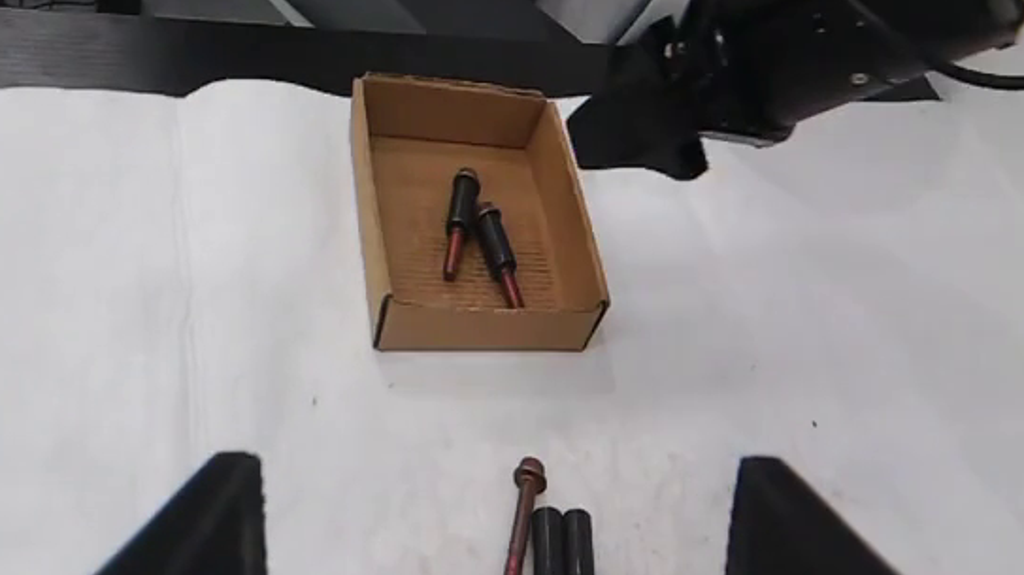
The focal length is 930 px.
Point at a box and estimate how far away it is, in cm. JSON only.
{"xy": [404, 208], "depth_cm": 53.3}
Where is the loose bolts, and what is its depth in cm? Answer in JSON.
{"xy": [517, 540], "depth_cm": 42.5}
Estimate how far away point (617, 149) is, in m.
0.387
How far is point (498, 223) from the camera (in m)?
0.525
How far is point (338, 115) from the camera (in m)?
0.566
